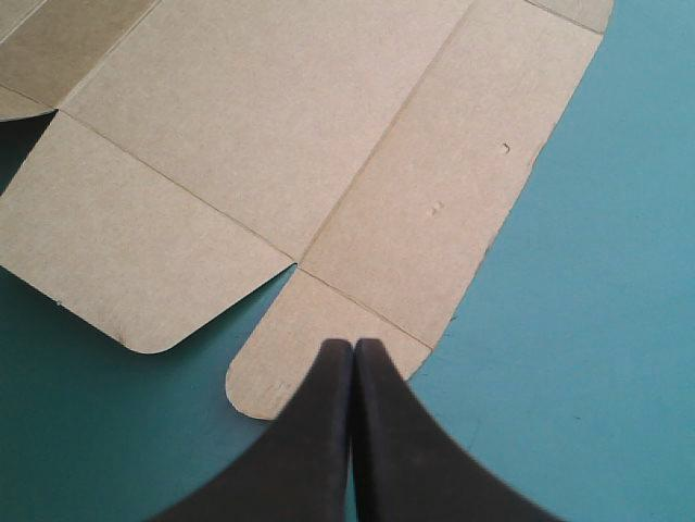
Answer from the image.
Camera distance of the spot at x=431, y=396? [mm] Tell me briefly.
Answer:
298 millimeters.
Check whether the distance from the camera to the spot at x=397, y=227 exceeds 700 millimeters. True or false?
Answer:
False.
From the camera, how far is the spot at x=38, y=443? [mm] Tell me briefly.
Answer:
It's 284 millimeters away.
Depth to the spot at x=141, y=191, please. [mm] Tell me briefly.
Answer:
That's 333 millimeters.
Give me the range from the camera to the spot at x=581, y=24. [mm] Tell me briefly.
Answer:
The camera is 400 millimeters from the spot at x=581, y=24.
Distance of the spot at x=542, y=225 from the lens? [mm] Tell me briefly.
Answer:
It's about 341 millimeters away.
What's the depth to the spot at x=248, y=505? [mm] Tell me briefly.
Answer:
Its depth is about 61 millimeters.
